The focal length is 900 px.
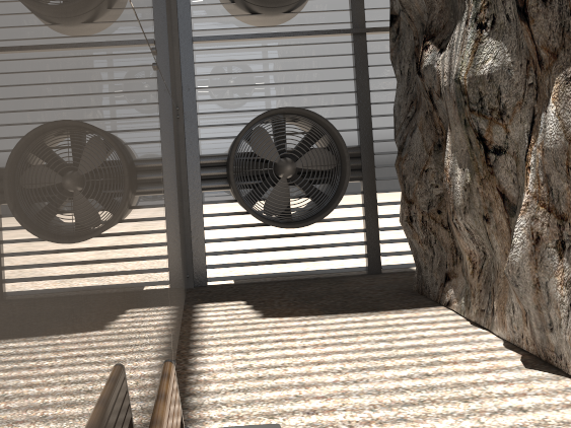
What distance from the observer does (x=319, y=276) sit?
13.4 metres

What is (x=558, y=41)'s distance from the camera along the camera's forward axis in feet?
21.1

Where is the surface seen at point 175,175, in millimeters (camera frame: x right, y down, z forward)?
(-1255, -437, 10273)

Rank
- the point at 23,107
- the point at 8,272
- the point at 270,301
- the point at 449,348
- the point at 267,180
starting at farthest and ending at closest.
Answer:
the point at 267,180 → the point at 270,301 → the point at 449,348 → the point at 23,107 → the point at 8,272

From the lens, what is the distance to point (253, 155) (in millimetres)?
12075

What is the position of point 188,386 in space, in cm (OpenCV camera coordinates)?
(-75, 132, 699)

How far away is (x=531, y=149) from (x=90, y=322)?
17.4 ft

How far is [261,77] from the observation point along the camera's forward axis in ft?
43.3

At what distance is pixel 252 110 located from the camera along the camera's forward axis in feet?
42.9

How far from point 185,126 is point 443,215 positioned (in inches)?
179

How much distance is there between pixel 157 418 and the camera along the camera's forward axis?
313 centimetres

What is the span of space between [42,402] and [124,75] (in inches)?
96.1

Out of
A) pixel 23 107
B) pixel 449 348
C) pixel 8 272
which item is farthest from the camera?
pixel 449 348

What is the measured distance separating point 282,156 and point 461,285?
12.9ft

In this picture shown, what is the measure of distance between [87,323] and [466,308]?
7.27m

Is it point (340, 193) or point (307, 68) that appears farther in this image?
point (307, 68)

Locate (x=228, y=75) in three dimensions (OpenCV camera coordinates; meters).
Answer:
(-0.84, -2.04, 13.15)

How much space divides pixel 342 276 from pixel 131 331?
984 centimetres

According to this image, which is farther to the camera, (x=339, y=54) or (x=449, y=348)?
(x=339, y=54)

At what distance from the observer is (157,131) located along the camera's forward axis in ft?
21.7

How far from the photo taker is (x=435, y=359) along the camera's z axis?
7427 millimetres

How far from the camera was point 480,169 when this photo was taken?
801cm

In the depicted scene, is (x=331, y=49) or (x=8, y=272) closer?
(x=8, y=272)
